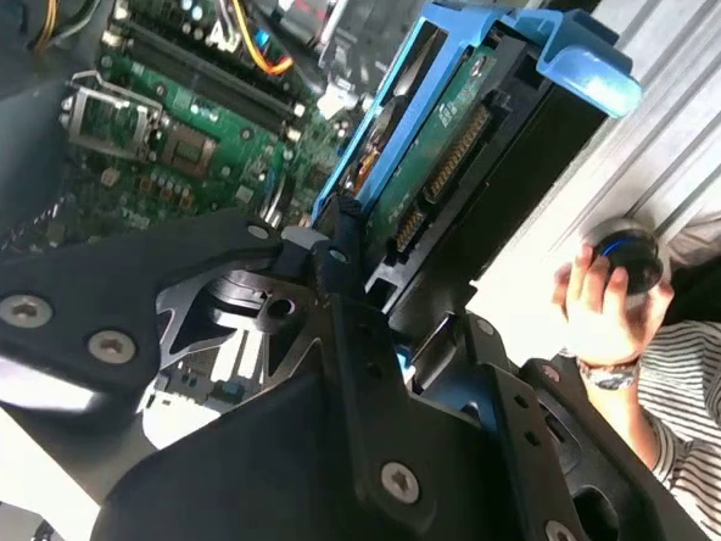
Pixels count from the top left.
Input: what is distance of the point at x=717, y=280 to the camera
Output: 0.709 metres
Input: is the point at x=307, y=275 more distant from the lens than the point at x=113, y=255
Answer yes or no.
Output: yes
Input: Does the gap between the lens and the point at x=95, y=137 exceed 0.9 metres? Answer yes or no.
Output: no
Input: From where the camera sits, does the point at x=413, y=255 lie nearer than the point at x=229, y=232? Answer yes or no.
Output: no
